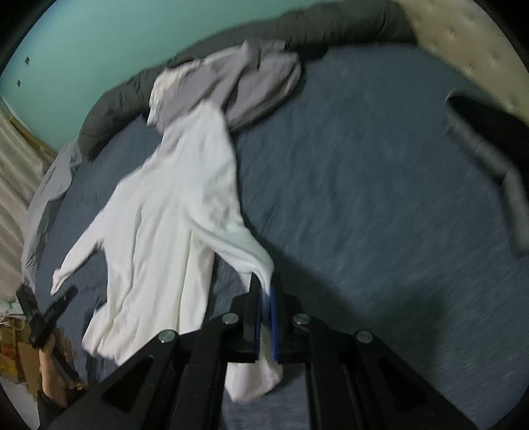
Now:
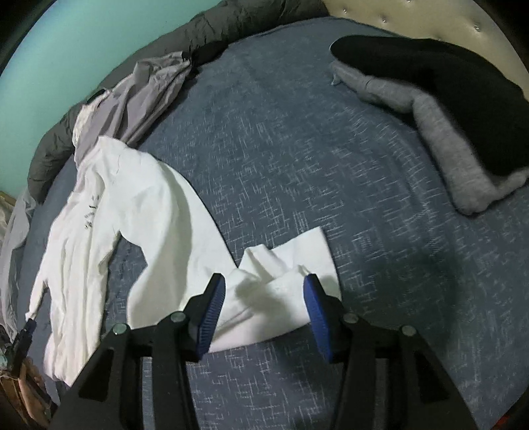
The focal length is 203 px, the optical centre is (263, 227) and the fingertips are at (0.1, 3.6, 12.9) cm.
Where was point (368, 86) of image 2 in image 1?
[477, 149]
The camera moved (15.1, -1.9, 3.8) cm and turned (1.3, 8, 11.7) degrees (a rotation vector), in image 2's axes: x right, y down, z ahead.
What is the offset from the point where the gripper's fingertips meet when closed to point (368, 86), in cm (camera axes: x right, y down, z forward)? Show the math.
Match in image 1: (477, 149)
Lens distortion: too large to triangulate
Depth by eye ≈ 16.6 cm
Right of the camera ≈ 11.8 cm
Down from the camera ≈ -15.9 cm
From the fingertips = (right, down, depth) - fingertips = (11.8, -15.9, 16.6) - (0.1, 3.6, 12.9) = (11.7, -19.5, 3.7) cm
Between the fingers? no
